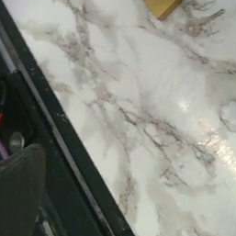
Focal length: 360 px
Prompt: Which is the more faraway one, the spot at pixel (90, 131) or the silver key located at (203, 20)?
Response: Seen from the camera, of the spot at pixel (90, 131) and the silver key located at (203, 20) the further one is the spot at pixel (90, 131).

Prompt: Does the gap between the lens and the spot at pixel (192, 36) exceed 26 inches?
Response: No

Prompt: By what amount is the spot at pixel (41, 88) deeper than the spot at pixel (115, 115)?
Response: The distance from the camera to the spot at pixel (41, 88) exceeds that to the spot at pixel (115, 115) by 3.5 inches.

